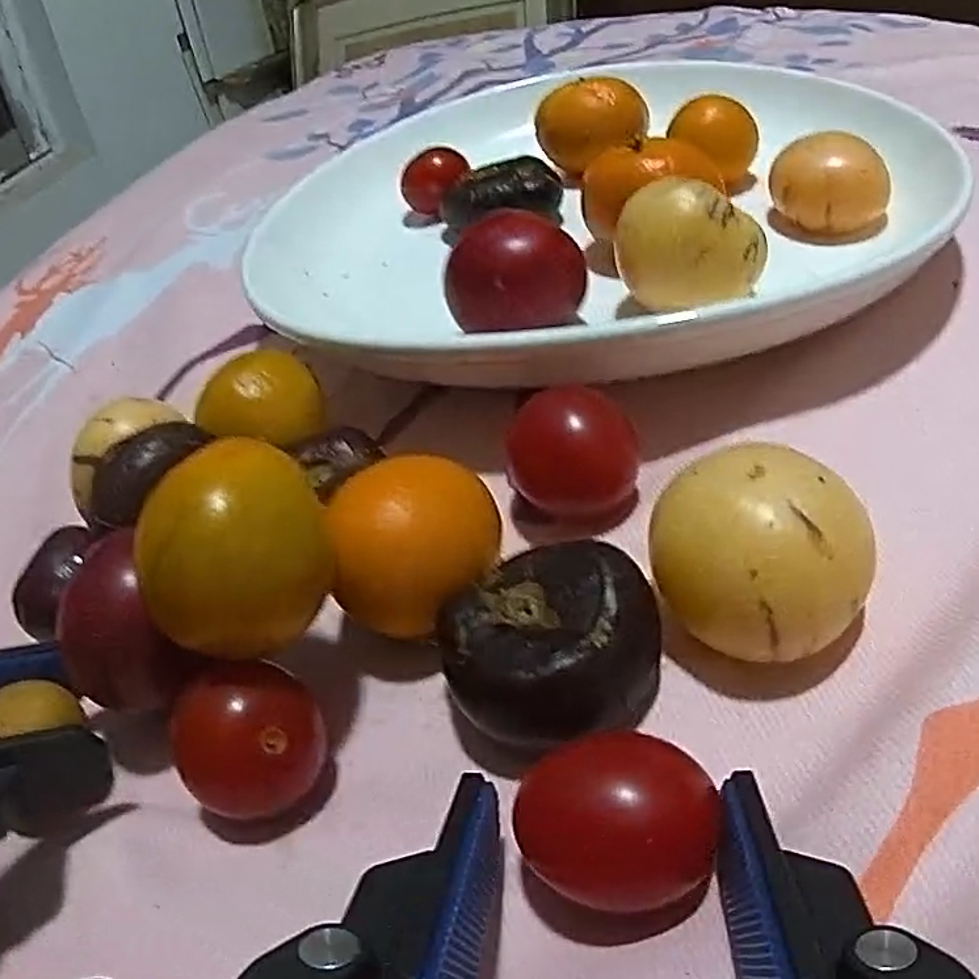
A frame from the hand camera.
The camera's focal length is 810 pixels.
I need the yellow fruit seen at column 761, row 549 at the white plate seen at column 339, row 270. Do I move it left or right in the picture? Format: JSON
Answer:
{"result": "left"}
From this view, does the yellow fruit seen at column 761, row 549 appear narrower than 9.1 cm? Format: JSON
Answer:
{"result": true}
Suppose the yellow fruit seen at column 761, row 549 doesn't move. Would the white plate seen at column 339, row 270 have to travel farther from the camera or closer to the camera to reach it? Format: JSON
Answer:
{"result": "closer"}
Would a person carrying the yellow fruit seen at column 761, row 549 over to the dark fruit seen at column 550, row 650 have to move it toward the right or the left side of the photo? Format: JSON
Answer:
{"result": "left"}
